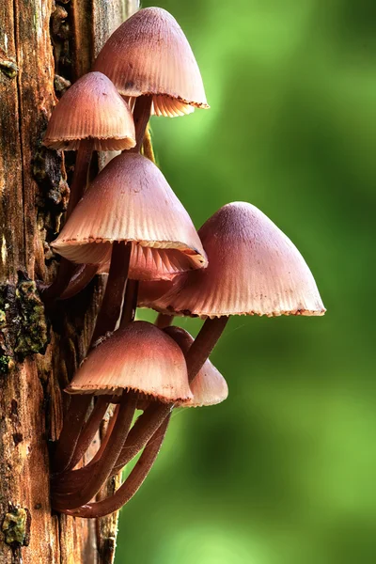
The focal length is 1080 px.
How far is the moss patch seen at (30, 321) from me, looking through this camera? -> 0.186m.
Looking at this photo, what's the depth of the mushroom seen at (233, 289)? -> 0.181m.
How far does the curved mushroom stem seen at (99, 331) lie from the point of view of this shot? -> 0.190m.
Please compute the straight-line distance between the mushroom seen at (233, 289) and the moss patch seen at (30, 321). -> 0.036m.
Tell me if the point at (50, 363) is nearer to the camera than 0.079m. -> Nope.
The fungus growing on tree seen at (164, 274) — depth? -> 0.197m.
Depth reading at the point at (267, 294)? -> 0.180m.
